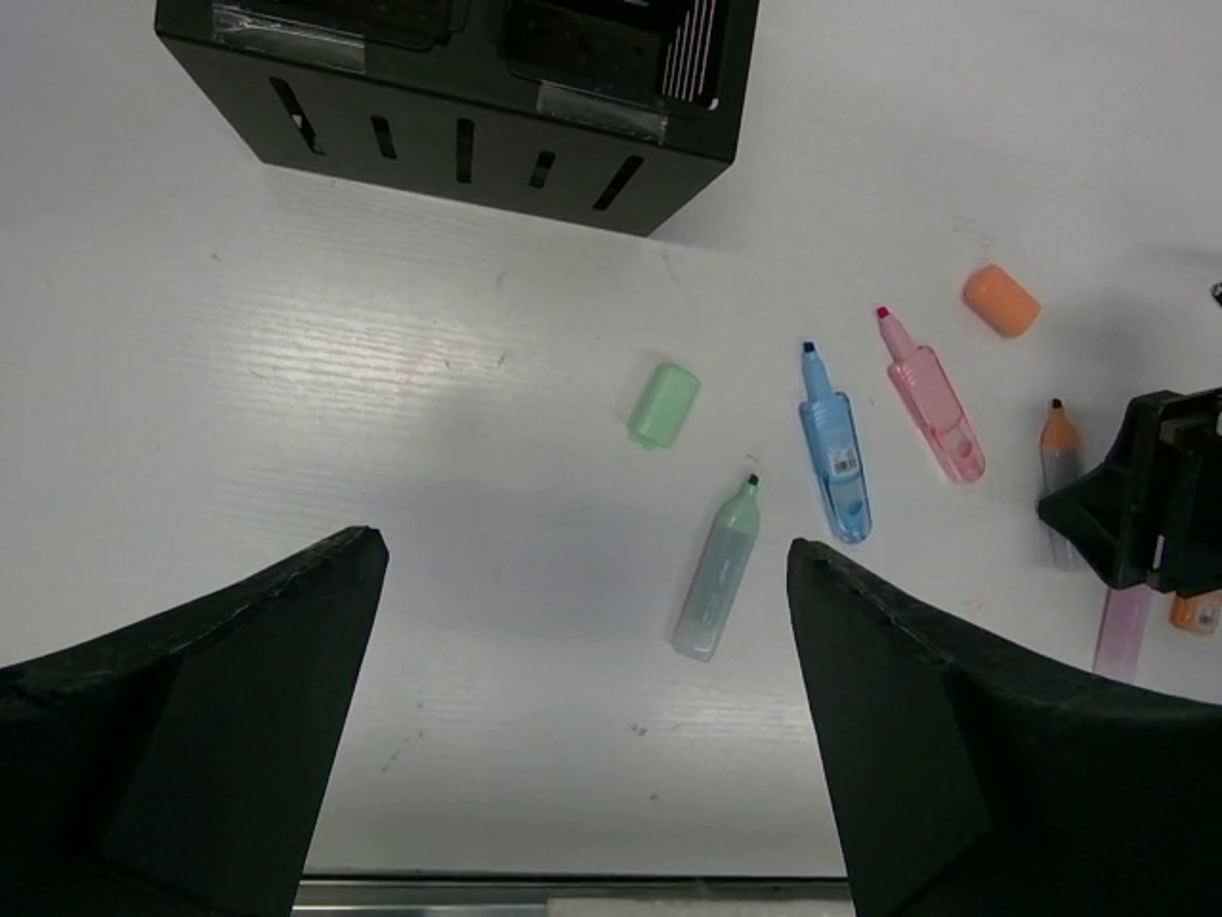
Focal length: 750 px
What size is the mint marker at (716, 570) along its longest edge in cm? Answer: 10.4
Give me the range from the camera to the mint marker at (716, 570). Give it in cm. Answer: 40.4
How far off is the black organizer at (461, 134) from whoever took this picture in cm? Answer: 27.4
